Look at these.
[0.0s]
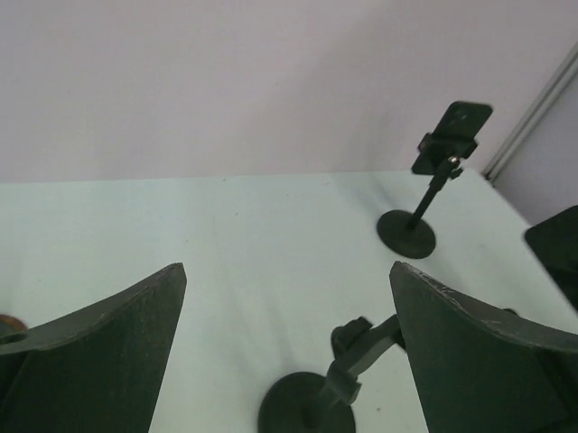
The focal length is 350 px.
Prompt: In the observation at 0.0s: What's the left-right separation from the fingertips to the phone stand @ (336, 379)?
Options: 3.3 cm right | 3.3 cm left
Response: 3.3 cm right

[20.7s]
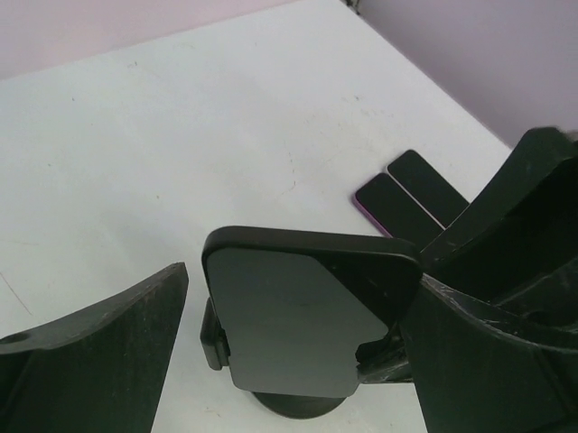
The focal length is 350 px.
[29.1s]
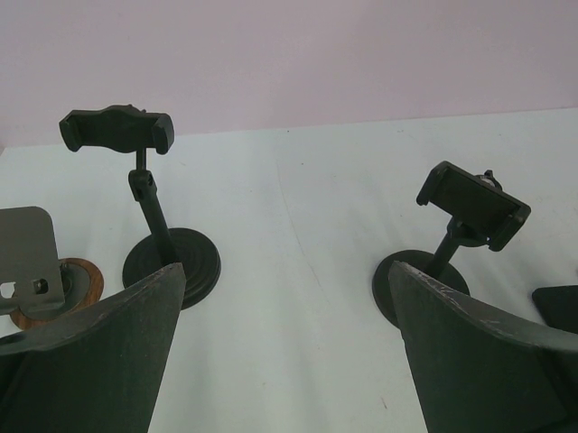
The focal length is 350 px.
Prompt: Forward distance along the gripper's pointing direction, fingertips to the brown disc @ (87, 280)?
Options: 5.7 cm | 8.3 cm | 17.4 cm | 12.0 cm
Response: 12.0 cm

